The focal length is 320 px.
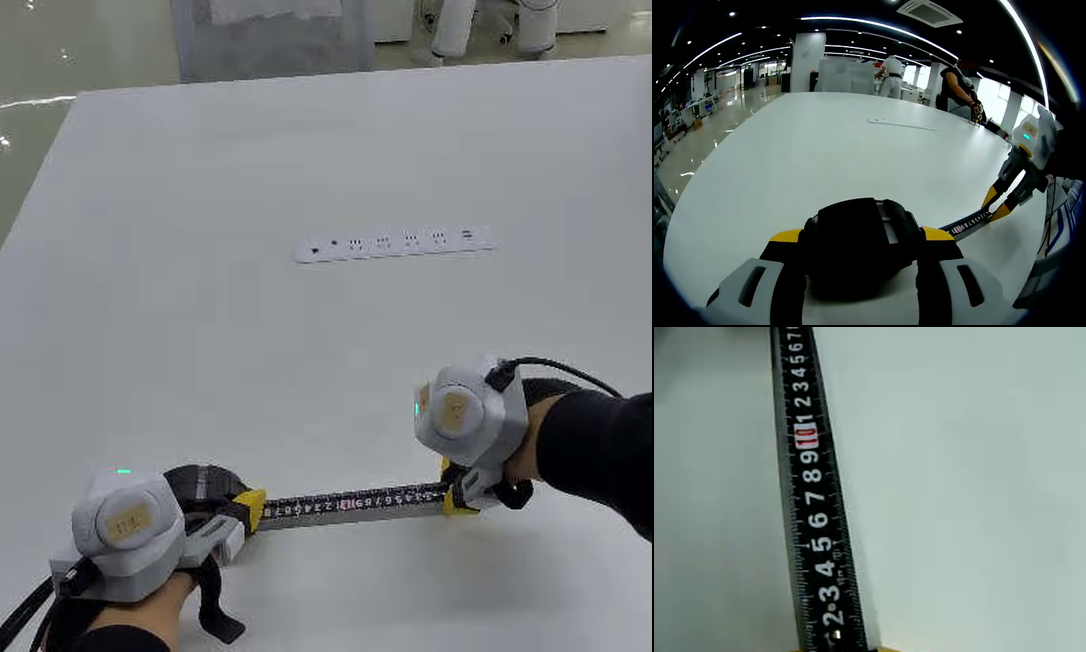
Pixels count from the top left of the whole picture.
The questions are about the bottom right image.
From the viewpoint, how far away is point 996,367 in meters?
0.18

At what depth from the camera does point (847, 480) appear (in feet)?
0.49

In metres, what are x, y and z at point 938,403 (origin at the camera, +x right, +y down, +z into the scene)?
(0.038, -0.047, 0.168)

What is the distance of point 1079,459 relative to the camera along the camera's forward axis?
0.17 metres

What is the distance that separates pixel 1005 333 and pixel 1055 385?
50 millimetres

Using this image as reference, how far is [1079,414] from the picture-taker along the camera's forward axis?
17.8cm

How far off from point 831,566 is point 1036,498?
0.11m

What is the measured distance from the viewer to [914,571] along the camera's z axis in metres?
0.14

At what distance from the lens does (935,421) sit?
0.538 ft

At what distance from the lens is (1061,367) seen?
0.624 ft

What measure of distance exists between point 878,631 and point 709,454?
0.390 ft

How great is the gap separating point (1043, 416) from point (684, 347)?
0.762ft

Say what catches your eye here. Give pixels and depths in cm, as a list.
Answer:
- blade (812,506): 12.3 cm

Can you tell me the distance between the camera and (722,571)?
131 mm

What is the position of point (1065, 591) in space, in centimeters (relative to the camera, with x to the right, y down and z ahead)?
(10.5, 5.4, 14.1)

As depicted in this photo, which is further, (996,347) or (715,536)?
(996,347)

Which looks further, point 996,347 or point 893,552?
point 996,347

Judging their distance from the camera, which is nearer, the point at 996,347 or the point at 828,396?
the point at 828,396
